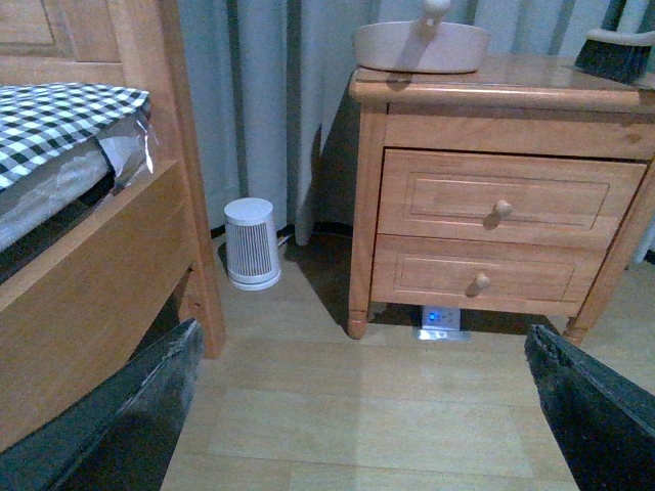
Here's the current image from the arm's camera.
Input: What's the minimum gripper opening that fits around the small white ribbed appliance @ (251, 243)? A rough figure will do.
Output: about 119 millimetres
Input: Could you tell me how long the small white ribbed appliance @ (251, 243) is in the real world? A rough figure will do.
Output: about 221 millimetres
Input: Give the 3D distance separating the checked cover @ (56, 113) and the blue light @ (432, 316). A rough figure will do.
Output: about 741 millimetres
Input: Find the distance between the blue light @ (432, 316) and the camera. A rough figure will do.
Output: about 878 millimetres
